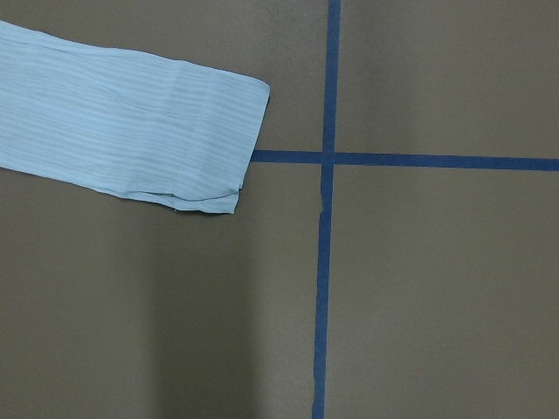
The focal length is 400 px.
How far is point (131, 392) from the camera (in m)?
0.341
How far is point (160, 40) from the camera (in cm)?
33.9
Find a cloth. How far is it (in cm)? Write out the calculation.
Position in the image: (138, 126)
Endpoints: (105, 192), (136, 51)
Span in the image = √((136 − 105)² + (192 − 51)²) = 144 px
True span ≈ 12.1 cm
Depth = focal length × true span ÷ span in the image = 400 × 12.1 ÷ 144 = 33.6 cm
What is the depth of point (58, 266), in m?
0.342
